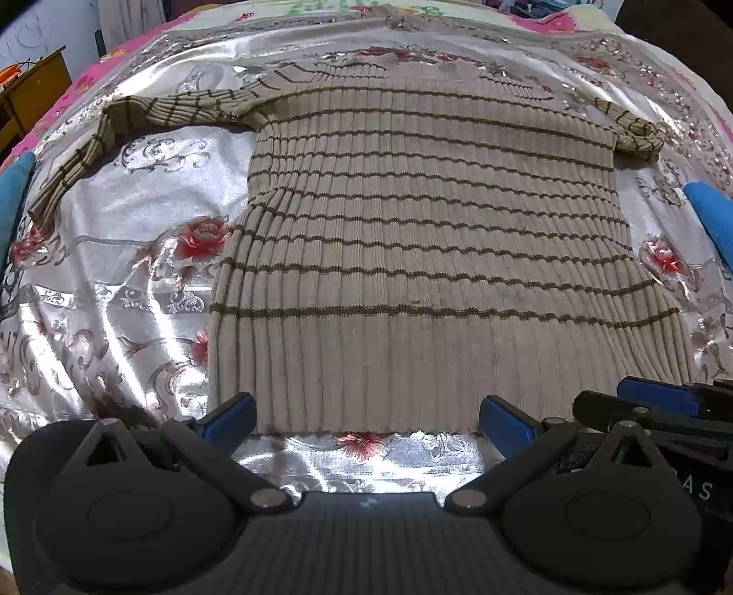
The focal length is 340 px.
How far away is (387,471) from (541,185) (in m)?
0.272

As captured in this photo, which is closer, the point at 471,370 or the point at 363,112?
the point at 471,370

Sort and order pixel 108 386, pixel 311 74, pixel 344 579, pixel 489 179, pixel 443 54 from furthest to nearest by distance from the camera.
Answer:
pixel 443 54, pixel 311 74, pixel 489 179, pixel 108 386, pixel 344 579

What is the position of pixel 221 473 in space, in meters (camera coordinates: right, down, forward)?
(-0.033, 0.035, 0.066)

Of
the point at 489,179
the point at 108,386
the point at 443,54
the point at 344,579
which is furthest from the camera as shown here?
the point at 443,54

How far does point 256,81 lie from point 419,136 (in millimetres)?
249

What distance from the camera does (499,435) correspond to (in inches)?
4.66

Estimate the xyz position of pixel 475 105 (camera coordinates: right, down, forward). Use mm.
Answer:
(104, -207, 272)

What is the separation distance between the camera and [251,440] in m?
0.165

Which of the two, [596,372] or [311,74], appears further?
[311,74]

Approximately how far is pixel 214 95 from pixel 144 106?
82 mm

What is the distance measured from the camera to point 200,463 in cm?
6.9

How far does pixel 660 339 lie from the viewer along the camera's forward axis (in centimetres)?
18.6

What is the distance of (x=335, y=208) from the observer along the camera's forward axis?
9.40 inches

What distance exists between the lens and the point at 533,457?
7.2 cm

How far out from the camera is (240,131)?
0.295 metres

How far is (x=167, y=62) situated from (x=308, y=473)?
645mm

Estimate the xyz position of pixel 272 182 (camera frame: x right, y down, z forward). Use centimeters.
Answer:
(-7.6, -10.8, 24.9)

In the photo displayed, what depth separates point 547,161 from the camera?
278mm

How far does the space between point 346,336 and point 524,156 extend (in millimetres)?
250

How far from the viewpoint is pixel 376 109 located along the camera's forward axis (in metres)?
0.274

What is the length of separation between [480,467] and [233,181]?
28.0 cm
